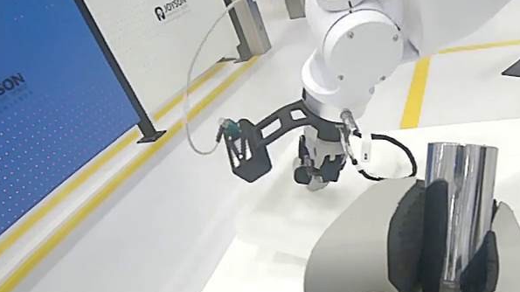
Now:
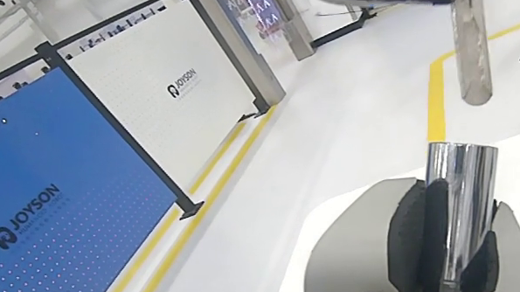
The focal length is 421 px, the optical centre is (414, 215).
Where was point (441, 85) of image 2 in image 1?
[425, 78]
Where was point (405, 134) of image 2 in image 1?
[381, 115]
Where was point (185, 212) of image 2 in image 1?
[145, 137]
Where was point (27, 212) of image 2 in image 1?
out of view
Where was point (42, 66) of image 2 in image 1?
out of view
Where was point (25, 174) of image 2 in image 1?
out of view
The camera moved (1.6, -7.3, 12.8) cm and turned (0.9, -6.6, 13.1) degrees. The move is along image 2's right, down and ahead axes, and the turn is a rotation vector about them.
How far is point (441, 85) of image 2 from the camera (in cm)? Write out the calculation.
Match in image 1: (425, 78)
Lens distortion: small
Without the rotation = (425, 78) rotated by (-0.9, 6.6, -13.1) degrees = (443, 80)
Parallax in y = 80 - 85 = -5 px, too small to triangulate
Depth ≈ 259.3 cm
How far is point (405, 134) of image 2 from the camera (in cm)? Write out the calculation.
Match in image 1: (381, 115)
Lens distortion: small
Without the rotation = (381, 115) rotated by (-0.9, 6.6, -13.1) degrees = (408, 127)
Parallax in y = 127 - 134 = -7 px, too small to triangulate
Depth ≈ 230.3 cm
